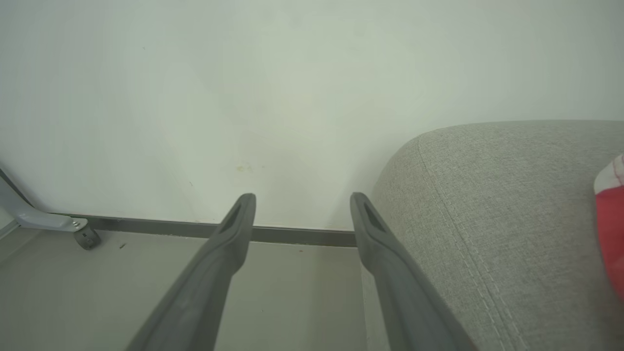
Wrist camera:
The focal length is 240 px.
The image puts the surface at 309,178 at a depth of 43.6 centimetres.
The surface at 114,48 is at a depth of 34.1 centimetres.
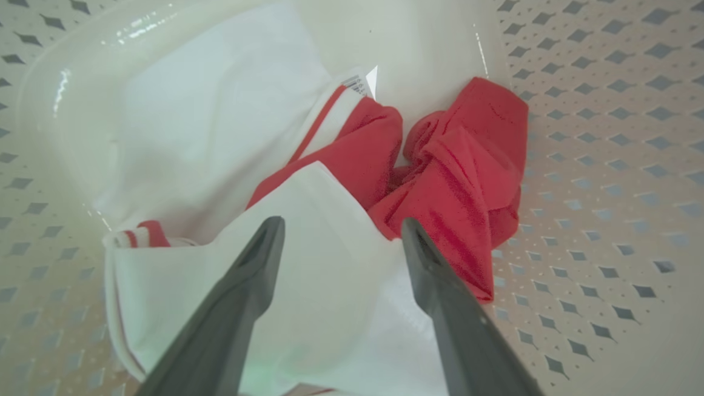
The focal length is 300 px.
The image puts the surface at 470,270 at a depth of 14.3 centimetres.
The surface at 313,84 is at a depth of 15.5 centimetres.
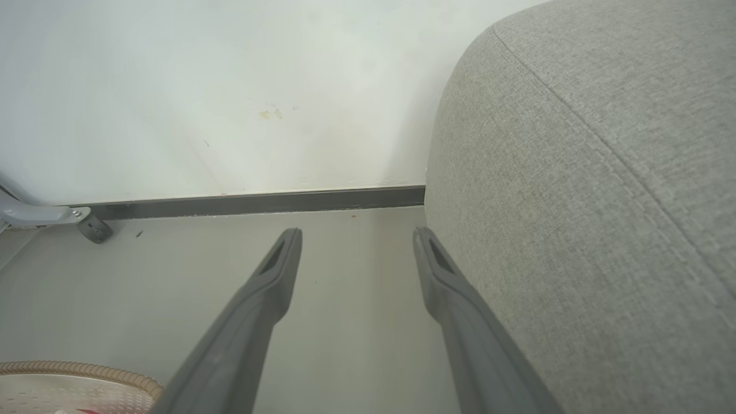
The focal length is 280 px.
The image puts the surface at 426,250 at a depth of 9.5 centimetres.
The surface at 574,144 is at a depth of 11.8 centimetres.
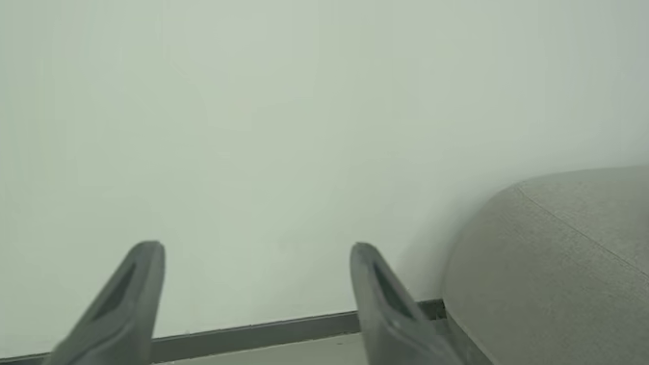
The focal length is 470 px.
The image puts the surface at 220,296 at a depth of 67.7 centimetres.
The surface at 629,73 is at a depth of 76.2 centimetres.
